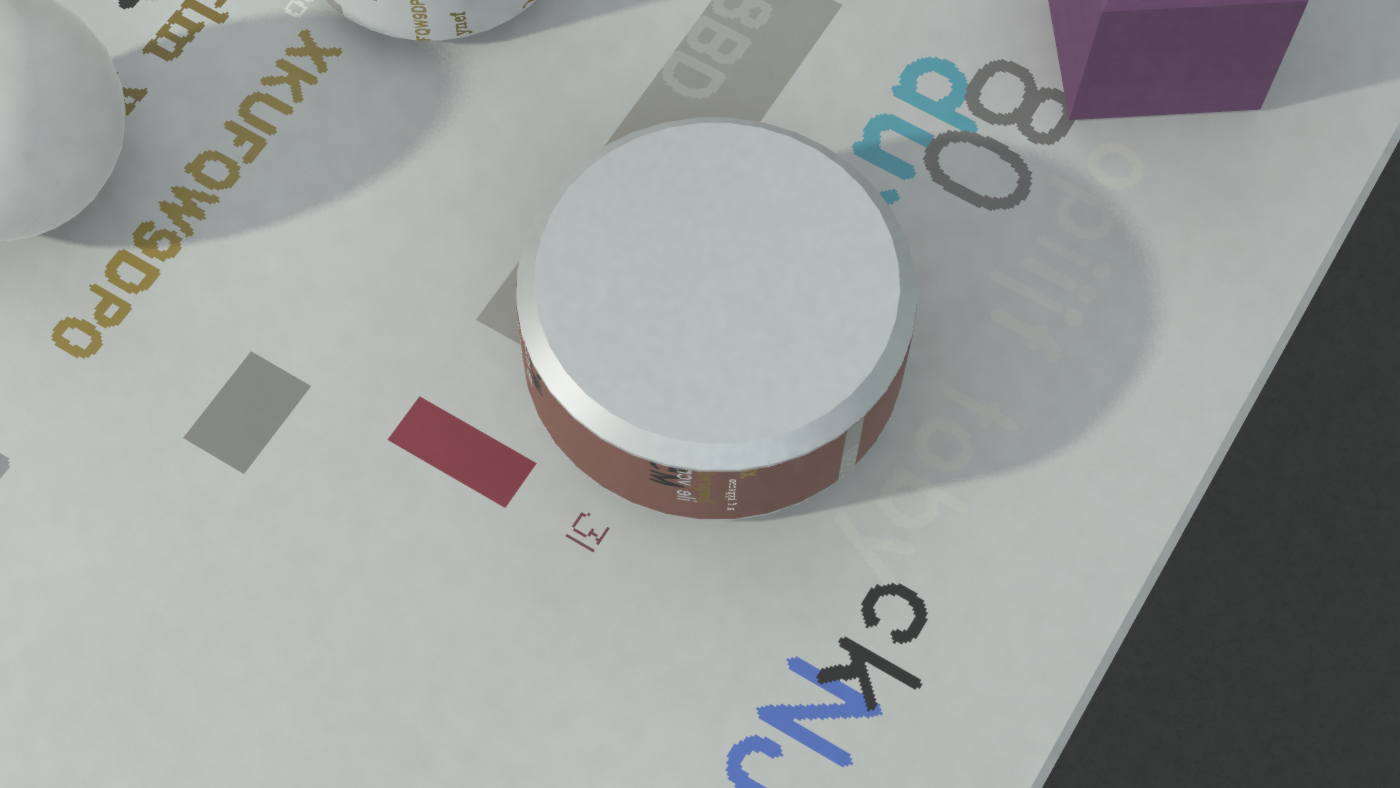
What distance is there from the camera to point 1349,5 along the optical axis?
0.543 meters

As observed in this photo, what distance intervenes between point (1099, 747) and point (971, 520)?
0.731m

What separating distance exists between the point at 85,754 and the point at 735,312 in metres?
0.162

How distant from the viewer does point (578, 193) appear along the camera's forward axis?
1.560 feet

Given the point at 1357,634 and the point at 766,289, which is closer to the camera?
the point at 766,289

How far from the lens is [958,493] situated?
48.5 centimetres

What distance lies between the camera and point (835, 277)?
0.468m

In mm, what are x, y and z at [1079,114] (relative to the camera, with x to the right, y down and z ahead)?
(89, -66, 524)

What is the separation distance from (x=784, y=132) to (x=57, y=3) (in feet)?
0.530

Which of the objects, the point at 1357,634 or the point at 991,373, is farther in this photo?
the point at 1357,634

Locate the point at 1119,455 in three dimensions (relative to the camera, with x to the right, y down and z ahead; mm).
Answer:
(92, 14, 489)

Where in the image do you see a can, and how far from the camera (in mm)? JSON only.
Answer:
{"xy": [715, 317], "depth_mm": 463}

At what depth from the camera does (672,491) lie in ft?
1.524

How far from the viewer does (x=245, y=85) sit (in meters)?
0.527

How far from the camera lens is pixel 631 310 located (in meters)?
0.463

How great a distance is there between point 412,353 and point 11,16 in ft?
0.365

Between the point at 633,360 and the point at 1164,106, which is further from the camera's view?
the point at 1164,106

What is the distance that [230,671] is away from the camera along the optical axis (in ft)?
1.523
